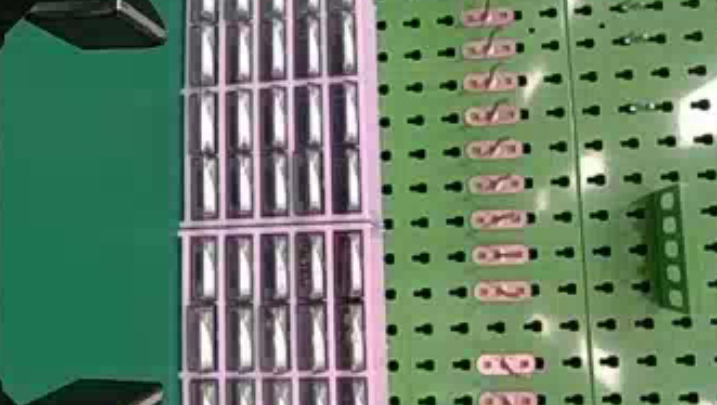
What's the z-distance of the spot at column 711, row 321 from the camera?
0.591 metres.
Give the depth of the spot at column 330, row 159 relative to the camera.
0.534 metres.
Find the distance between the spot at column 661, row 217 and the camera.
0.585 metres.
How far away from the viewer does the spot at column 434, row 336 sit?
0.643 metres.
